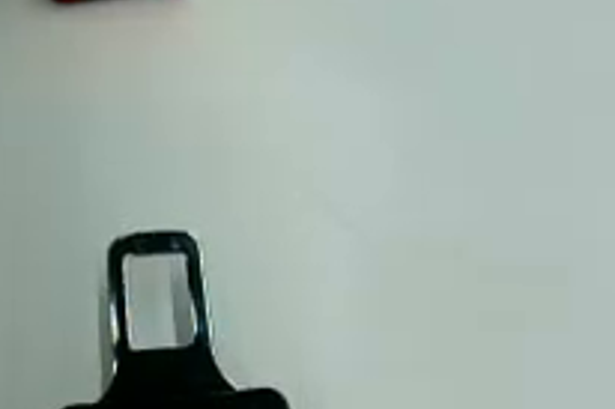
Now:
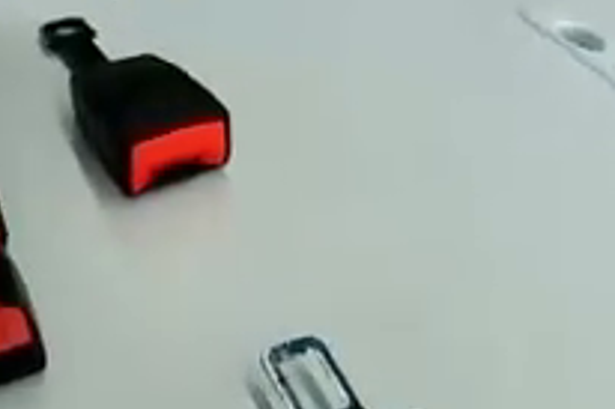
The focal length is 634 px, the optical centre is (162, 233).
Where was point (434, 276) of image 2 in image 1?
[373, 175]
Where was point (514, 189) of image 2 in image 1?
[558, 114]
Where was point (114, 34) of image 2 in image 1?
out of view
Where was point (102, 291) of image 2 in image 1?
out of view
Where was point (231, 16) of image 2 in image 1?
out of view
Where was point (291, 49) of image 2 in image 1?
out of view
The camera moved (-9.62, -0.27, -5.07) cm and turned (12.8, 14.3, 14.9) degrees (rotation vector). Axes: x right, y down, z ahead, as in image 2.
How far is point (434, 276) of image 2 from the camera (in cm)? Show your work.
In image 1: (373, 175)
Lens distortion: too large to triangulate
Depth ≈ 24.3 cm
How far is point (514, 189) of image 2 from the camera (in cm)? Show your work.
In image 1: (558, 114)
Lens distortion: too large to triangulate
Depth ≈ 28.5 cm
